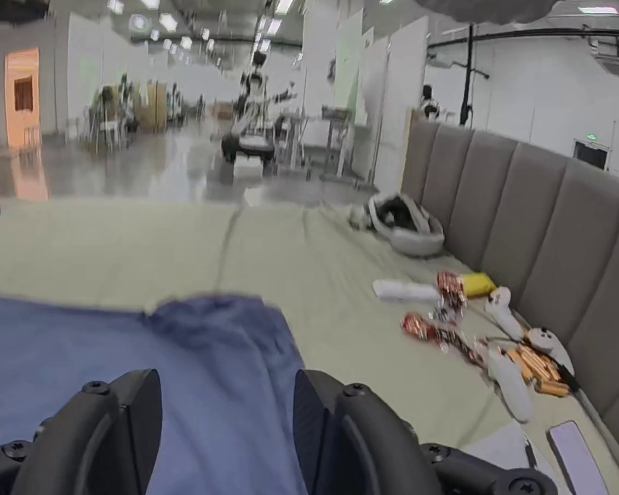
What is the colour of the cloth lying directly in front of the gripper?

The cloth is blue.

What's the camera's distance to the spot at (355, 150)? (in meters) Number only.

4.28

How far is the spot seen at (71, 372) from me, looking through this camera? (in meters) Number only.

0.30

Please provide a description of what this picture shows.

The picture shows a black gripper above a blue cloth on a pale, fabric-covered surface, with assorted small items beside a padded grey panel on the right and a large, brightly lit indoor space in the background.

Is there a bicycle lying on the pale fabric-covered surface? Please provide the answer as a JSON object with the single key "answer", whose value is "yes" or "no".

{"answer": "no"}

